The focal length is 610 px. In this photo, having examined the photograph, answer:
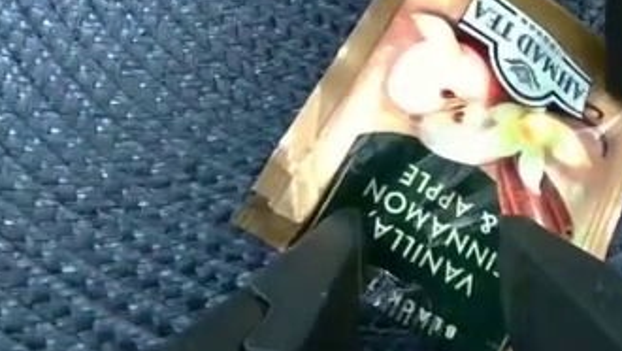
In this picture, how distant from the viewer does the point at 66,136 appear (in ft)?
0.38

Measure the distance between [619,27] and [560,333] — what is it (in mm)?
80

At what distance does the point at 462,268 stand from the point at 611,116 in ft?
0.18

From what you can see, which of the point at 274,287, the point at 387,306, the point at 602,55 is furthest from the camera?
the point at 602,55

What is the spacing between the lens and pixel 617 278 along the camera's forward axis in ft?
0.25

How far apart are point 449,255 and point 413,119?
0.095 feet

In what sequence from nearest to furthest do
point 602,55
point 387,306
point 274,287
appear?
point 274,287 → point 387,306 → point 602,55

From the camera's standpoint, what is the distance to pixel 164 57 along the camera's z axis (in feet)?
0.40

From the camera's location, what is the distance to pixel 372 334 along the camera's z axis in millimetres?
114

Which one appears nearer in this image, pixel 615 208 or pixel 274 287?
pixel 274 287

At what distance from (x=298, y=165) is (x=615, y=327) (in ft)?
0.23

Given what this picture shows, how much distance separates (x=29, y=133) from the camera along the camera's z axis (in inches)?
4.54

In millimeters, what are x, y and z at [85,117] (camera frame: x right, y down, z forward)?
(-41, -11, 118)

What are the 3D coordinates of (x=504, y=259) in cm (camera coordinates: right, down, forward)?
(3.2, 1.4, 10.0)

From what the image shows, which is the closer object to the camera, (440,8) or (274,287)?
(274,287)

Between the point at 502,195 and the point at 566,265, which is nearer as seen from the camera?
the point at 566,265

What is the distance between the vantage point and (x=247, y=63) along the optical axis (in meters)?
0.12

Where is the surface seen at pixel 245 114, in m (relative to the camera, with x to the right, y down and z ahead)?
(-0.012, -0.012, 0.123)

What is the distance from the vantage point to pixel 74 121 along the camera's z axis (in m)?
0.12

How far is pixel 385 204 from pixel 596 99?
5.9 cm

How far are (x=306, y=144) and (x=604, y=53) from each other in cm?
7.6

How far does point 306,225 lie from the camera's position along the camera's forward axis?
0.12 m

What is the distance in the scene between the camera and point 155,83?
0.399 ft
